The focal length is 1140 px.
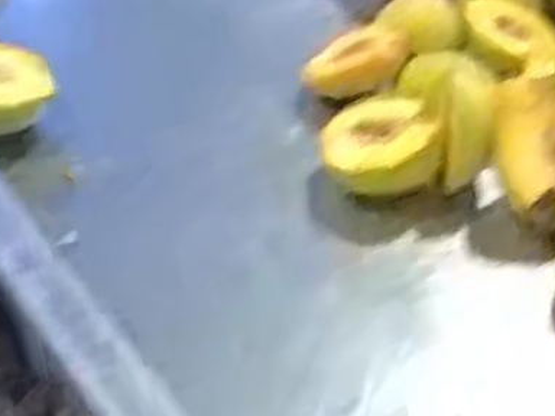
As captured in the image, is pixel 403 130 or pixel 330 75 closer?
pixel 403 130

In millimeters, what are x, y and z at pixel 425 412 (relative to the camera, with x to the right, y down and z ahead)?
(60, 82, 462)

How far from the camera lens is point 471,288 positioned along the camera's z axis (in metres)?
0.520

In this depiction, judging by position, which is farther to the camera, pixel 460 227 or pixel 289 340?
pixel 460 227

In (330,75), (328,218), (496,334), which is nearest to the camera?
(496,334)

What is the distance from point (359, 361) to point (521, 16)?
28.3 cm

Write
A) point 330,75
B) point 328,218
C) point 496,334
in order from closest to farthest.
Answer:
point 496,334 < point 328,218 < point 330,75

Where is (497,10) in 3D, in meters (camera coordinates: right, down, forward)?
(0.131, -0.117, 0.669)

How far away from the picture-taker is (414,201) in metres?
0.568

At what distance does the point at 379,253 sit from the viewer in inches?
21.24

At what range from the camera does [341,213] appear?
557 mm

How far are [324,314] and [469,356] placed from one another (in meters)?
0.067

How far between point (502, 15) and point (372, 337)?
0.261 metres

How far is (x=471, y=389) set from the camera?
1.551 ft

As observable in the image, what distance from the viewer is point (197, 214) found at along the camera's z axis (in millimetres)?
574

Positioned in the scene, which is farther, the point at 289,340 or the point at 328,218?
the point at 328,218

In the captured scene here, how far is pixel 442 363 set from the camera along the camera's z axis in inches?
18.97

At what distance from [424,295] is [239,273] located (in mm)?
87

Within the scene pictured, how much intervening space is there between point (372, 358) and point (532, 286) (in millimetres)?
90

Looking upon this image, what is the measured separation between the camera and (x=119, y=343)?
471mm

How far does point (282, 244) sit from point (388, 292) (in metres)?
0.061

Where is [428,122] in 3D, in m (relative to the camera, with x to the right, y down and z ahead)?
(0.075, -0.043, 0.563)

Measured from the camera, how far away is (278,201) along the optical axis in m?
0.568
